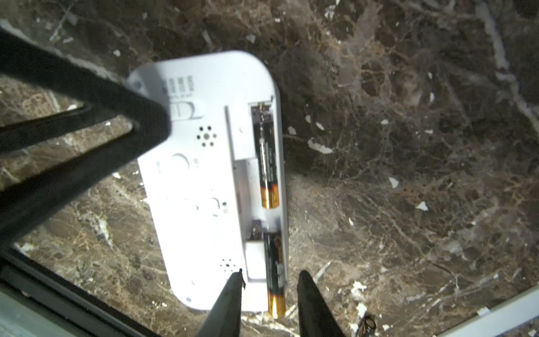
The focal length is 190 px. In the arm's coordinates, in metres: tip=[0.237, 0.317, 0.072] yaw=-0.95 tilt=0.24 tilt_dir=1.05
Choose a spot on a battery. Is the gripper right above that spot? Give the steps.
Battery: pixel (272, 236)
Spot straight below the gripper: (270, 264)
Gap right in the picture ≈ 0.000 m
Gap up in the picture ≈ 0.014 m
Picture right, in the arm's axes = (cos(yaw), sin(yaw)) = (cos(-0.95), sin(-0.95)) = (0.582, -0.813)
Picture up, in the arm's axes = (-sin(yaw), cos(yaw)) = (0.813, 0.582)
Move = gap right × picture right + gap up × picture up = 0.000 × (0.582, -0.813) + 0.014 × (0.813, 0.582) = (0.011, 0.008) m
Target = tip + move = (0.237, 0.317) + (0.011, 0.008) = (0.248, 0.325) m
Length of the move = √(0.011² + 0.008²) = 0.014 m
Lined up (within 0.02 m)? 0.014 < 0.02, so yes
